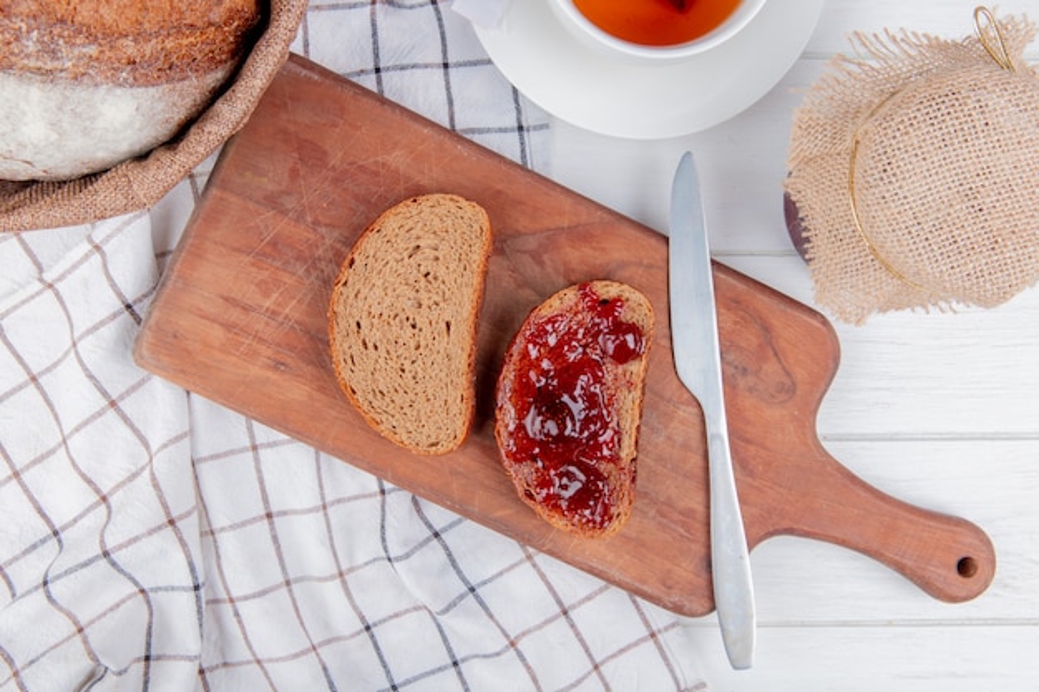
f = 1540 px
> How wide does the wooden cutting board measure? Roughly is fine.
15 cm.
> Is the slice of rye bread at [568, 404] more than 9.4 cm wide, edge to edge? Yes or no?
No.
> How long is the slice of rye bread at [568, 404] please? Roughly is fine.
10 cm.
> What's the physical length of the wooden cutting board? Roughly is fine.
38 cm.
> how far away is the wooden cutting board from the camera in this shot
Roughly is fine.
67 cm.
